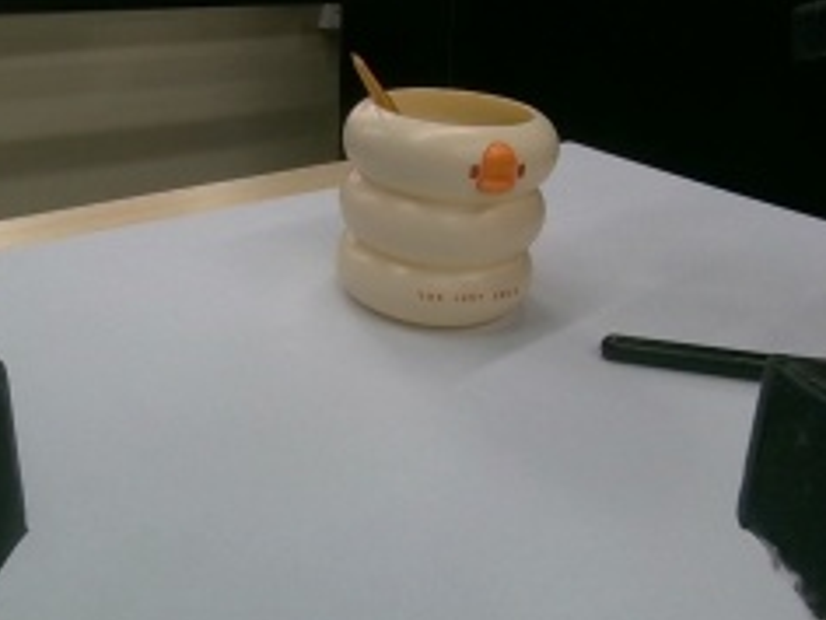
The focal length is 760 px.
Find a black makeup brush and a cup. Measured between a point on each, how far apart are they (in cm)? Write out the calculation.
Black makeup brush: at (684, 359), depth ~ 34.9 cm
Cup: at (449, 155), depth ~ 33.1 cm
Difference in the image plane ~ 14.3 cm
Depth difference = 34.9 - 33.1 = 1.8 cm
Distance = sqrt(difference in the image plane**2 + depth difference**2) = sqrt(14.3**2 + 1.8**2) = 14.4 cm
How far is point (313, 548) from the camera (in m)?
0.244
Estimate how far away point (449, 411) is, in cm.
31.6
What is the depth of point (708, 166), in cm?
107.4
